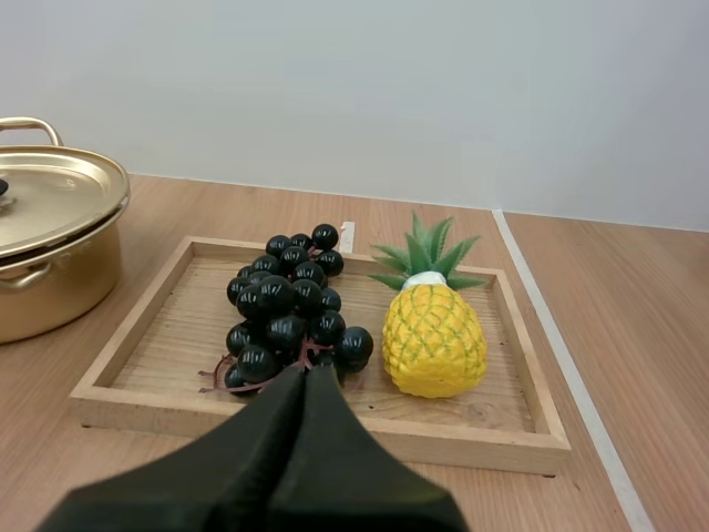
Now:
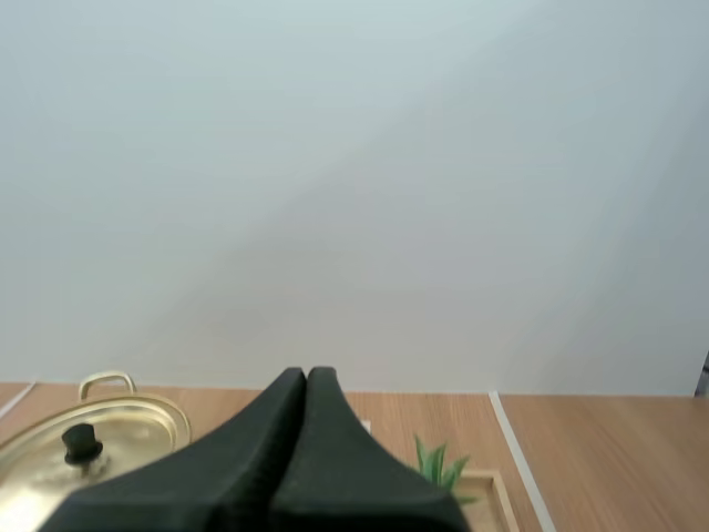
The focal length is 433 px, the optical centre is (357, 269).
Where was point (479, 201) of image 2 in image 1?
[498, 58]
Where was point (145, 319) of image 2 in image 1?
hidden
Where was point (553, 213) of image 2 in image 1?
[581, 84]
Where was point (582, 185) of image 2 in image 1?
[621, 50]
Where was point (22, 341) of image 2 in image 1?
out of view
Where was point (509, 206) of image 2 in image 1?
[532, 70]
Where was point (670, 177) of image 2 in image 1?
out of view
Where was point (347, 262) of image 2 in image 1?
[337, 123]
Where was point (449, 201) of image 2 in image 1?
[464, 55]
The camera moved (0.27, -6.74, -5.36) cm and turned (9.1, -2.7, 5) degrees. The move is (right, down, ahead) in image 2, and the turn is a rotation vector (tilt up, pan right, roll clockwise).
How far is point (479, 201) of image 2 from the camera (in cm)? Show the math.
In image 1: (498, 58)
Lens distortion: small
With the camera's turn undone = (498, 58) rotated by (-9.1, 2.7, -5) degrees = (496, 124)
Parallax in y = 124 − 201 = -77 px
Pixels from centre = 124 − 269 = -145 px
Depth = (focal length × move down − pixels from centre × move ahead) ÷ parallax = (433 × (-6.74) − (-145) × (-5.36)) ÷ (-77) = (-2918.42 − 777.2) ÷ (-77) = -3695.62 ÷ (-77) = 48.0 cm
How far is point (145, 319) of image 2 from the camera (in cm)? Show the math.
In image 1: hidden, so can't triangulate
Estimated depth ≈ 55.8 cm
